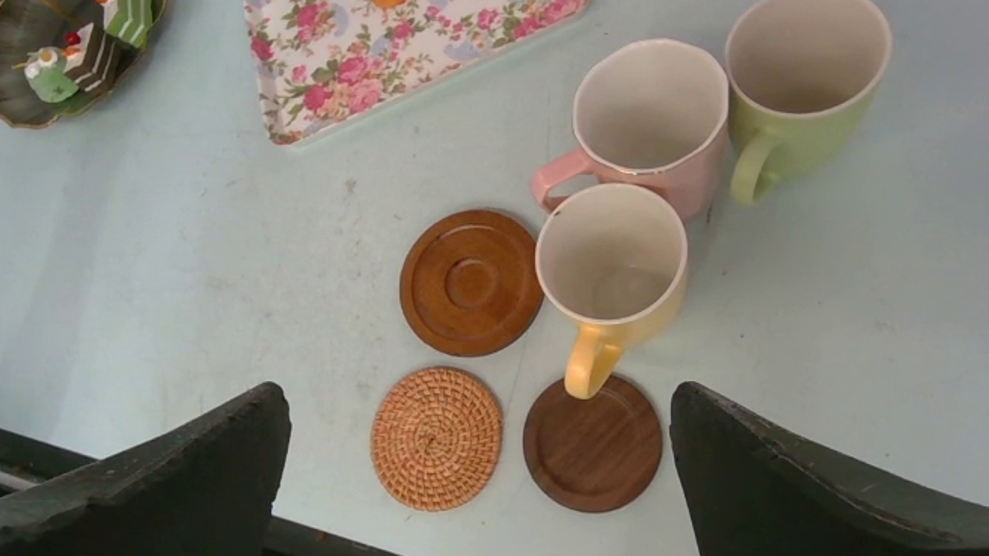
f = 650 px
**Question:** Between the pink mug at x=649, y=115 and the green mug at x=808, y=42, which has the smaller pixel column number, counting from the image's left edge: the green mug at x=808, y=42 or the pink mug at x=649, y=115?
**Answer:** the pink mug

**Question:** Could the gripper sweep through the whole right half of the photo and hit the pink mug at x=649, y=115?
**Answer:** yes

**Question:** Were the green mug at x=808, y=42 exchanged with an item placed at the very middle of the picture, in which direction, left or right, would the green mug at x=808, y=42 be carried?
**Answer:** left

